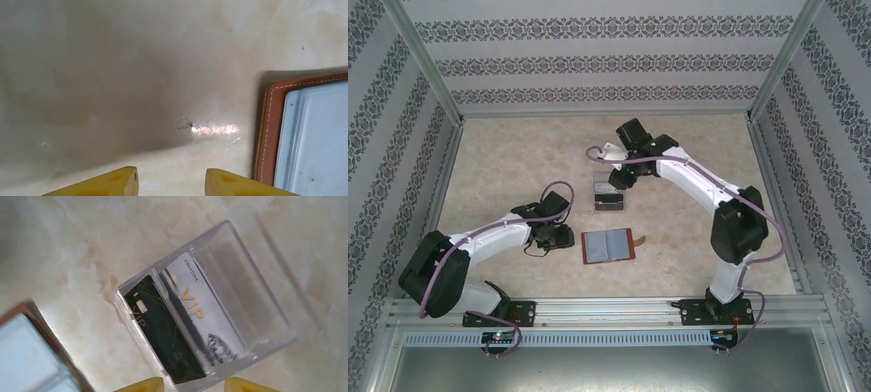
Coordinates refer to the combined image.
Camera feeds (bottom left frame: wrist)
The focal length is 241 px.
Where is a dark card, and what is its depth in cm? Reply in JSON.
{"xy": [168, 335], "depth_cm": 19.8}
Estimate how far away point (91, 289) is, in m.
0.231
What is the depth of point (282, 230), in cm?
24.2
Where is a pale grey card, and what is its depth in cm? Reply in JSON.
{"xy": [203, 313], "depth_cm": 18.8}
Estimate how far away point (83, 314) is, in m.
0.229
